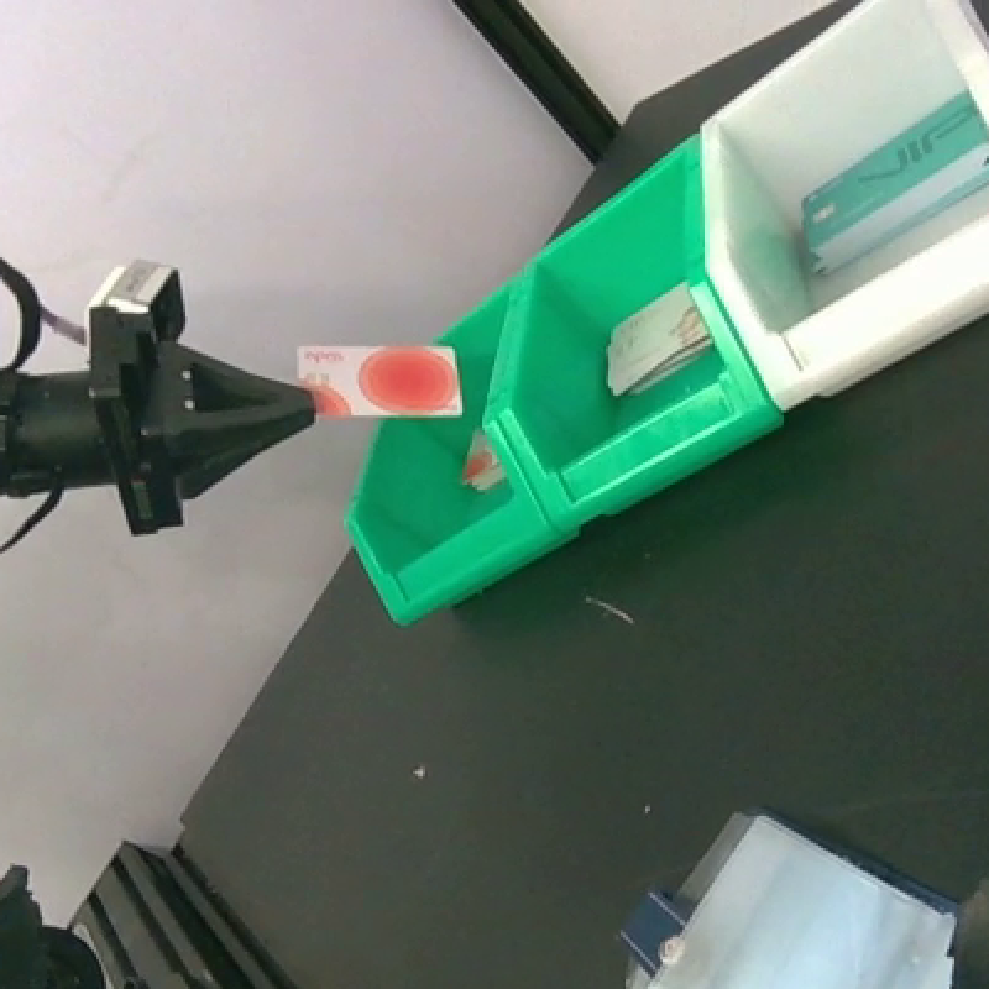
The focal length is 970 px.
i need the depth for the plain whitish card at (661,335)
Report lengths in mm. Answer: The depth is 534 mm.
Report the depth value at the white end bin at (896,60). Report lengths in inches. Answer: Roughly 17.5 in.
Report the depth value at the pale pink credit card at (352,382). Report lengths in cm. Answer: That's 51.2 cm.
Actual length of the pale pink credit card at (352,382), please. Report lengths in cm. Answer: 8.4 cm or so.
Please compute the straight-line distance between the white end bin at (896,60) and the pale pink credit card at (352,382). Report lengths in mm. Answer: About 302 mm apart.
